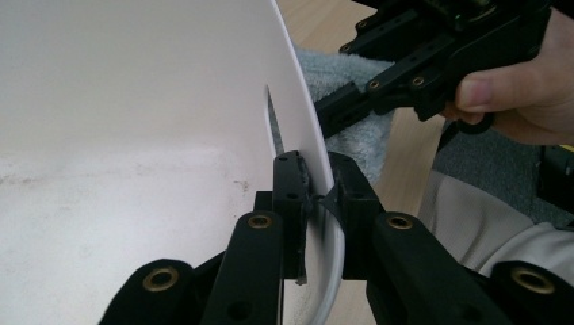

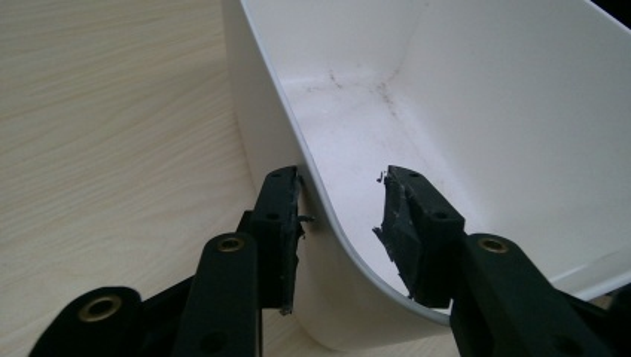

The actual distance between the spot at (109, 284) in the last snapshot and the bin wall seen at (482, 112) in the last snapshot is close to 31 centimetres.
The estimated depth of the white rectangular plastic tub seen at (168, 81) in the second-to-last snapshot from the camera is 21 centimetres.
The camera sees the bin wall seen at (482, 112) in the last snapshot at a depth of 28 centimetres.
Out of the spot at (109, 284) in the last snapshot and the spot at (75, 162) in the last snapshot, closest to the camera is the spot at (109, 284) in the last snapshot.
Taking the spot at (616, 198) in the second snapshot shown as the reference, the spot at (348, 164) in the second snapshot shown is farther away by 8 centimetres.
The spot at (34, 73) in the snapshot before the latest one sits 20 centimetres from the camera.
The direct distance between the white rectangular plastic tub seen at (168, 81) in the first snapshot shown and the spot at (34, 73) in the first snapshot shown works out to 9 centimetres.
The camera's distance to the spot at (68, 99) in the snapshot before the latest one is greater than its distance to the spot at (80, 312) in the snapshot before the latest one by 3 centimetres.
